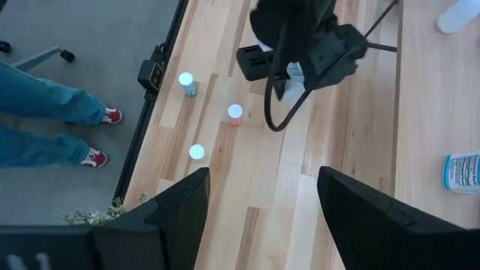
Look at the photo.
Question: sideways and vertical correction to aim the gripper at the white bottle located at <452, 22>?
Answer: It needs 30.8 centimeters to the right and 9.0 centimeters up.

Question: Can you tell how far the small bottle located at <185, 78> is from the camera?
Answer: Roughly 45.4 centimeters.

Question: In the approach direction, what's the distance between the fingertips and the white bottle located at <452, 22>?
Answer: About 30.7 centimeters along the axis.

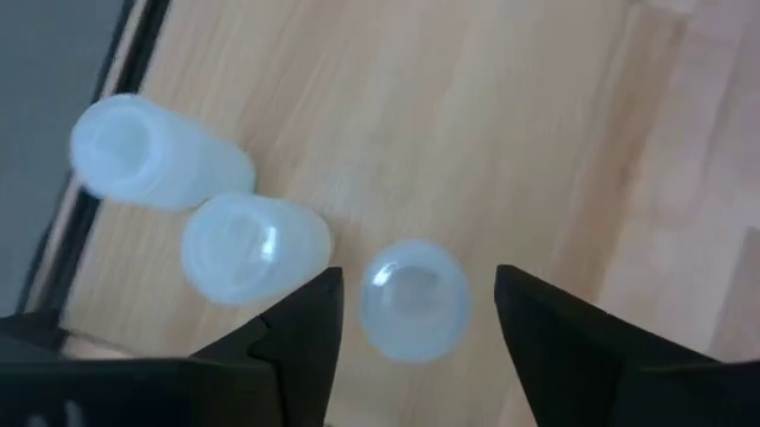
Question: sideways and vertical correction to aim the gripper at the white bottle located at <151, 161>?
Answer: It needs 7.8 centimeters to the left and 3.3 centimeters up.

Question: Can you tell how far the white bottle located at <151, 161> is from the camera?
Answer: Roughly 11.1 centimeters.

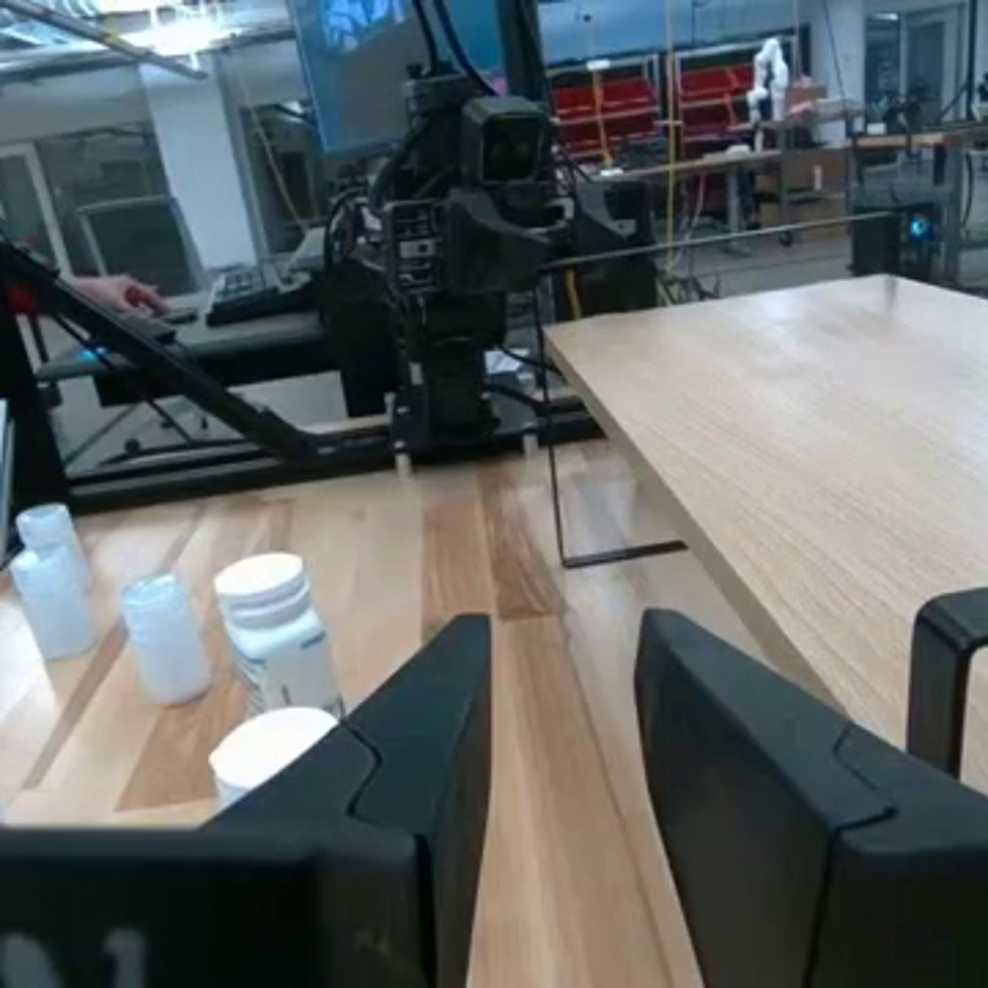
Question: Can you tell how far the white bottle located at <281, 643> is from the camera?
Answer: Roughly 38.0 centimeters.

